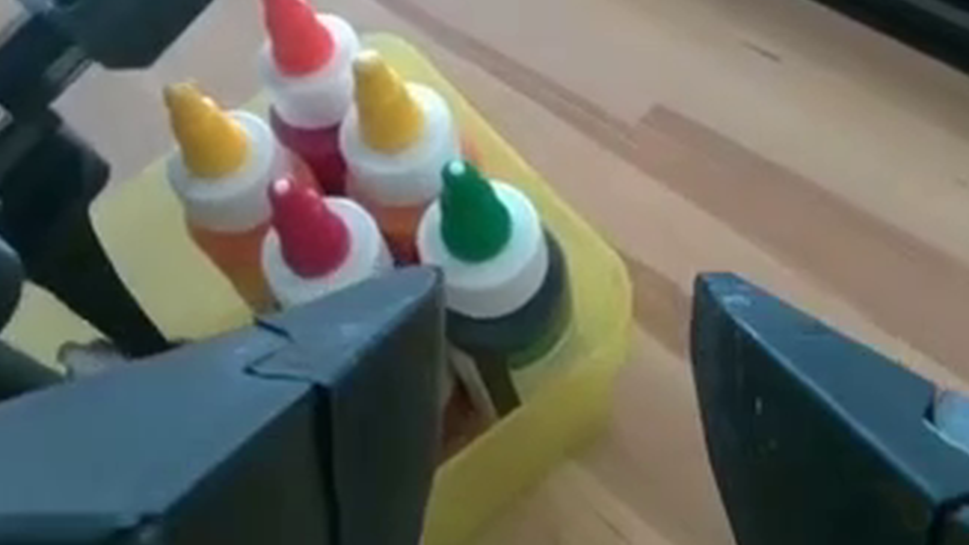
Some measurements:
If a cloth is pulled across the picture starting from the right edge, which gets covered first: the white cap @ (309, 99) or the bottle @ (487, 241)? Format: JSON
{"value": "the bottle"}
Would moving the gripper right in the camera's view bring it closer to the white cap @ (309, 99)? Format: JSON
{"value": "no"}
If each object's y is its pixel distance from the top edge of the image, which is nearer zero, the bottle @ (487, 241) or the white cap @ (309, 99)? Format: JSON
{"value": "the white cap"}
